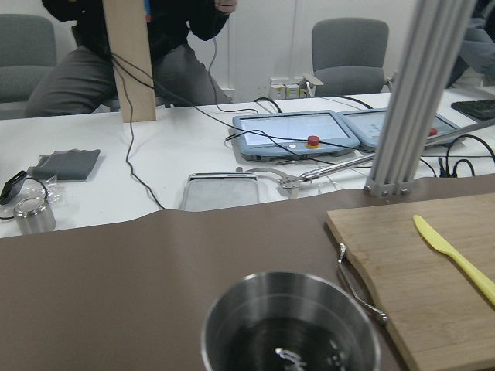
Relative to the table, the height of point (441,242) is 2cm.
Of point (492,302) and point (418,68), point (492,302) is lower.
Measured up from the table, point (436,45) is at 23cm.
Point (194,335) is 0cm above the table.
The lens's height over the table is 32cm.
